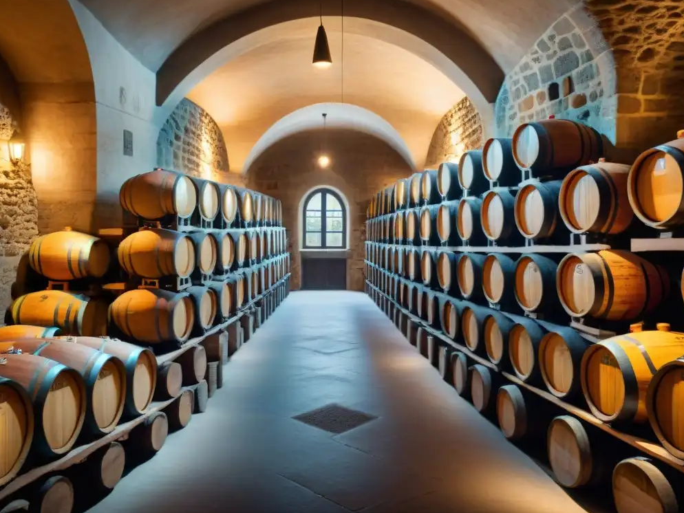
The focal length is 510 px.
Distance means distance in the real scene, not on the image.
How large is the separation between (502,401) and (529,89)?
10.9ft

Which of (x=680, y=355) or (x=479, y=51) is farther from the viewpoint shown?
(x=479, y=51)

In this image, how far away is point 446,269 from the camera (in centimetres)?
513

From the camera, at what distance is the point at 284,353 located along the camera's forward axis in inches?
251

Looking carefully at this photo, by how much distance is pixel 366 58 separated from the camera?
8423 millimetres

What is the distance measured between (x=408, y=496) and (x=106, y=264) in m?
3.19

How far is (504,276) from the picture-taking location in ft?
12.7

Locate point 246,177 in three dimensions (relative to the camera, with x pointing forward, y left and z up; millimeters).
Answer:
(12473, 2353, 1929)

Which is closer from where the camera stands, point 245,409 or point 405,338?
point 245,409

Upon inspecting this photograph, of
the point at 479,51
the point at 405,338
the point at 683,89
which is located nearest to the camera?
the point at 683,89

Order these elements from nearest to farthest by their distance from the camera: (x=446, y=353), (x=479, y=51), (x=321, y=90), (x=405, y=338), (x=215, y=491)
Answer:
(x=215, y=491)
(x=446, y=353)
(x=479, y=51)
(x=405, y=338)
(x=321, y=90)

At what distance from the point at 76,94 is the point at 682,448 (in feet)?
17.2

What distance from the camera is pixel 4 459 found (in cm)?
203

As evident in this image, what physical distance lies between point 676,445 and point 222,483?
2239 millimetres

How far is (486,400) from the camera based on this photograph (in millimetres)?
3945

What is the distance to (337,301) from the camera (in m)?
11.8

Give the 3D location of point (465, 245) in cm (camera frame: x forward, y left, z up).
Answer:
(486, -118, 11)

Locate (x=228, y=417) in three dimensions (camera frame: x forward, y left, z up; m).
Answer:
(4.02, 0.89, -1.28)

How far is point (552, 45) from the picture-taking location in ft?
15.3

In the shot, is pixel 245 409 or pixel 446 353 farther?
pixel 446 353

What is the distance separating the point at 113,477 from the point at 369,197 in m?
11.7

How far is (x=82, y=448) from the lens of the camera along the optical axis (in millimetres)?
2494

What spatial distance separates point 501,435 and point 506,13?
155 inches
